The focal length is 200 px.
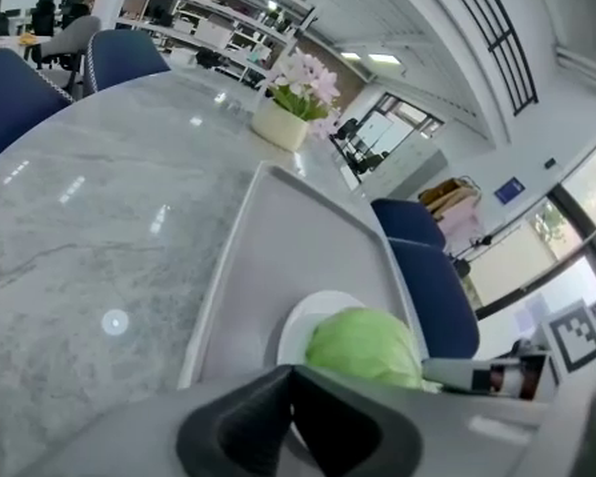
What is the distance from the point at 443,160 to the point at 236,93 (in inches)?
157.42

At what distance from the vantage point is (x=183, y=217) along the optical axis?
0.603ft

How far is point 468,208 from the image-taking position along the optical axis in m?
2.536

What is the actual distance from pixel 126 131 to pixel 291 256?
286mm

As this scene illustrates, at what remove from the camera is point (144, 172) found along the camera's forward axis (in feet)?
0.620

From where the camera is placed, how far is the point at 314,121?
0.488 metres

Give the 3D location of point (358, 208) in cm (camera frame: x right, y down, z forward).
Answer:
(15.2, -7.8, 50.9)

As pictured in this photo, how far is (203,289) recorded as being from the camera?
0.495ft

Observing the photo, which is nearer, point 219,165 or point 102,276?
point 102,276

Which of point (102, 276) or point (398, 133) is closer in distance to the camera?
point (102, 276)

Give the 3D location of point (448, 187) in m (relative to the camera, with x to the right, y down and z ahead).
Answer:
(2.282, -0.841, 2.706)

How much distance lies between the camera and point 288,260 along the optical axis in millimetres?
222

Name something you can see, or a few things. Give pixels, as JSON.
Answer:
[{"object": "dish", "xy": [310, 320]}, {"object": "cabbage", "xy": [368, 347]}]

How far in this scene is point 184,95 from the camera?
38.5 cm

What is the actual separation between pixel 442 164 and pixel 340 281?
4266mm

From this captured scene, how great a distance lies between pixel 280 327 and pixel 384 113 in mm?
6229

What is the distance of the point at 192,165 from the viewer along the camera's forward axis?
0.242 meters

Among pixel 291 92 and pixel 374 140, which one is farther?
pixel 374 140
